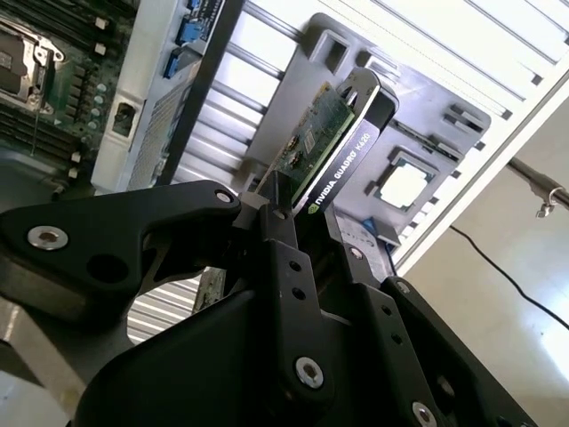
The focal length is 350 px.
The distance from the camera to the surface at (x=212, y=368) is six centimetres.
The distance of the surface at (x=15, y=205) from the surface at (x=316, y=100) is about thirty centimetres.
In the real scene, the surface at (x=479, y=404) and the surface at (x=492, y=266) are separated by one hundred eighty-two centimetres, point to point.
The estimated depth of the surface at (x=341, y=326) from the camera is nine centimetres.
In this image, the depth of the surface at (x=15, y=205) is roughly thirty-one centimetres.
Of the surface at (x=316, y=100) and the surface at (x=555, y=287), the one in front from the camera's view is the surface at (x=316, y=100).
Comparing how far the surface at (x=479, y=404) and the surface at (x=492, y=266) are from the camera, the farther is the surface at (x=492, y=266).
